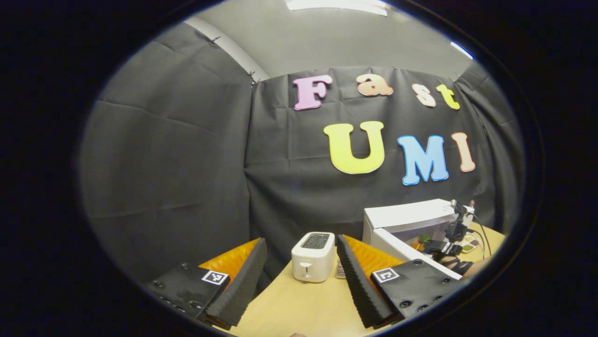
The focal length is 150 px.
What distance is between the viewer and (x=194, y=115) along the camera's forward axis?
21.18 inches

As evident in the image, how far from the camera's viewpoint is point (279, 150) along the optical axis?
88.0 centimetres

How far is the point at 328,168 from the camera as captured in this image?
0.795m

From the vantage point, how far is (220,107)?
2.290ft

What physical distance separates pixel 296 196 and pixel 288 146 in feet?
1.092

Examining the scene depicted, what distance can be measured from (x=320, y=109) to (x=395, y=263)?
0.970m

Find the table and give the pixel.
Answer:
(299, 304)

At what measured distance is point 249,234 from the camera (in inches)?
31.01

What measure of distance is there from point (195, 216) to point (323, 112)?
0.954 metres

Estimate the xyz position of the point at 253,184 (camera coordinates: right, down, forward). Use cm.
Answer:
(-28.0, 8.8, 87.7)

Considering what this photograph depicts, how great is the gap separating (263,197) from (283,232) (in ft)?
0.880

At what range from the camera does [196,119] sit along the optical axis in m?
0.552

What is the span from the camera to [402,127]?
722 mm

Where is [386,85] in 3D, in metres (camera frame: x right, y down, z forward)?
(0.620, -0.701, 0.771)

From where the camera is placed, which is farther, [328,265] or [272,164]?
[272,164]

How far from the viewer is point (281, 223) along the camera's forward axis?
0.833 metres

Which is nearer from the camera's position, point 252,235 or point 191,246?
point 191,246
